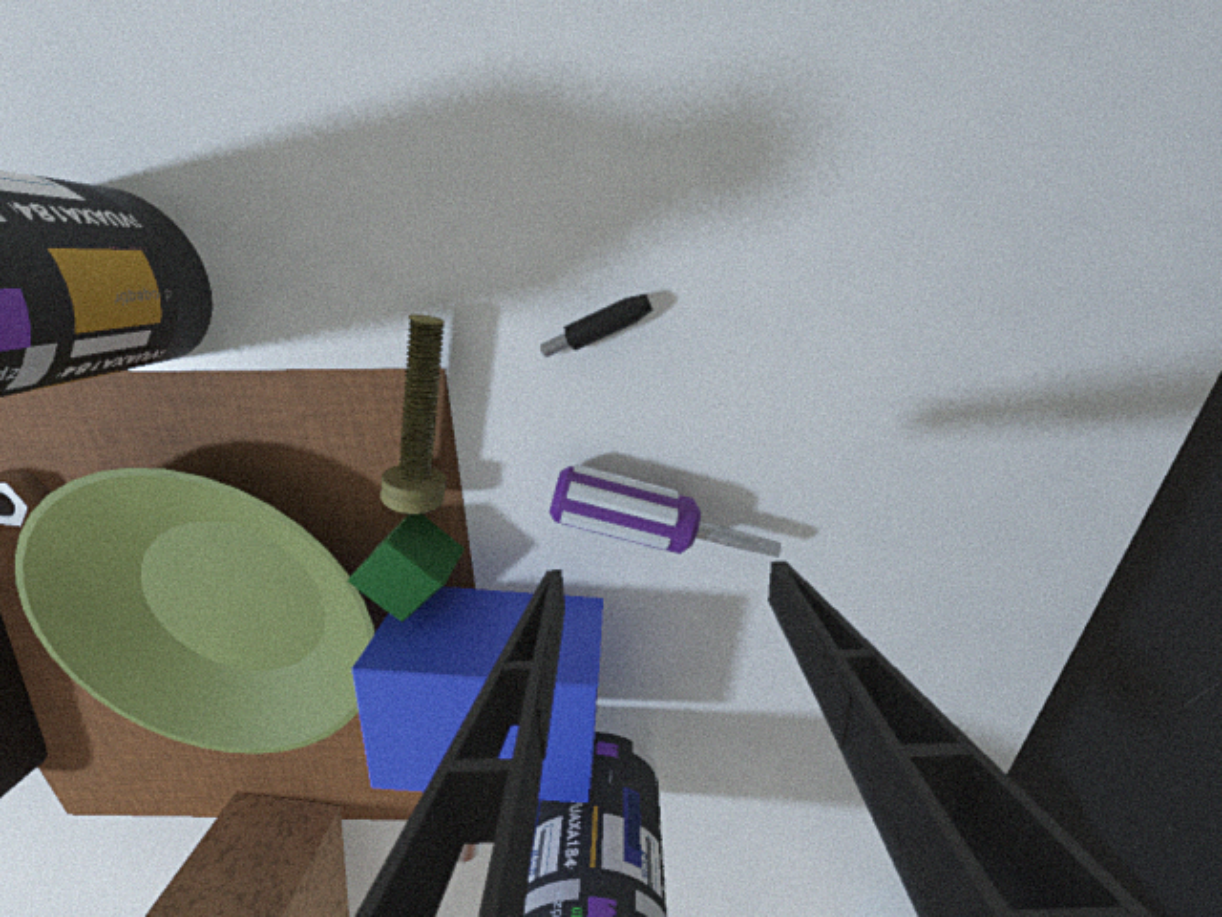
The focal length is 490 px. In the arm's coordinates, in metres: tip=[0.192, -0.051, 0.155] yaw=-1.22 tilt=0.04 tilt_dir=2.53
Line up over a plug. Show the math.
Plug: at (598, 325)
Going straight down, the gripper lands at: (647, 444)
Gap right in the image ≈ -0.017 m
Gap up in the image ≈ 0.048 m
Image right, in the arm's axes = (cos(yaw), sin(yaw)) = (cos(-1.22), sin(-1.22)) = (0.344, -0.939)
Image up, in the arm's axes = (-sin(yaw), cos(yaw)) = (0.939, 0.344)
Move = gap right × image right + gap up × image up = -0.017 × (0.344, -0.939) + 0.048 × (0.939, 0.344) = (0.039, 0.032) m
Goal = tip + move = (0.192, -0.051) + (0.039, 0.032) = (0.231, -0.019) m
Length of the move = √(0.039² + 0.032²) = 0.050 m
Lined up before the move (within 0.02 m)? 0.050 ≥ 0.02, so no
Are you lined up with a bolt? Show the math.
Bolt: at (419, 425)
Going straight down, the gripper lands at: (647, 444)
Gap right in the image ≈ -0.082 m
Gap up in the image ≈ 0.016 m
Image right, in the arm's axes = (cos(yaw), sin(yaw)) = (cos(-1.22), sin(-1.22)) = (0.344, -0.939)
Image up, in the arm's axes = (-sin(yaw), cos(yaw)) = (0.939, 0.344)
Move = gap right × image right + gap up × image up = -0.082 × (0.344, -0.939) + 0.016 × (0.939, 0.344) = (-0.013, 0.083) m
Goal = tip + move = (0.192, -0.051) + (-0.013, 0.083) = (0.179, 0.032) m
Length of the move = √((-0.013)² + 0.083²) = 0.084 m
Lined up (within 0.02 m)? 0.084 ≥ 0.02, so no
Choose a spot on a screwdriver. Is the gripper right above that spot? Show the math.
Screwdriver: at (640, 514)
Going straight down, the gripper lands at: (647, 444)
Gap right in the image ≈ -0.004 m
Gap up in the image ≈ -0.019 m
Image right, in the arm's axes = (cos(yaw), sin(yaw)) = (cos(-1.22), sin(-1.22)) = (0.344, -0.939)
Image up, in the arm's axes = (-sin(yaw), cos(yaw)) = (0.939, 0.344)
Move = gap right × image right + gap up × image up = -0.004 × (0.344, -0.939) + (-0.019) × (0.939, 0.344) = (-0.019, -0.003) m
Goal = tip + move = (0.192, -0.051) + (-0.019, -0.003) = (0.173, -0.054) m
Length of the move = √((-0.019)² + (-0.003)²) = 0.019 m
Lined up (within 0.02 m)? 0.019 < 0.02, so yes
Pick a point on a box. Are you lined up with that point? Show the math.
Box: at (449, 669)
Going straight down, the gripper lands at: (647, 444)
Gap right in the image ≈ -0.074 m
Gap up in the image ≈ -0.066 m
Image right, in the arm's axes = (cos(yaw), sin(yaw)) = (cos(-1.22), sin(-1.22)) = (0.344, -0.939)
Image up, in the arm's axes = (-sin(yaw), cos(yaw)) = (0.939, 0.344)
Move = gap right × image right + gap up × image up = -0.074 × (0.344, -0.939) + (-0.066) × (0.939, 0.344) = (-0.087, 0.047) m
Goal = tip + move = (0.192, -0.051) + (-0.087, 0.047) = (0.105, -0.004) m
Length of the move = √((-0.087)² + 0.047²) = 0.099 m
Lined up (within 0.02 m)? 0.099 ≥ 0.02, so no
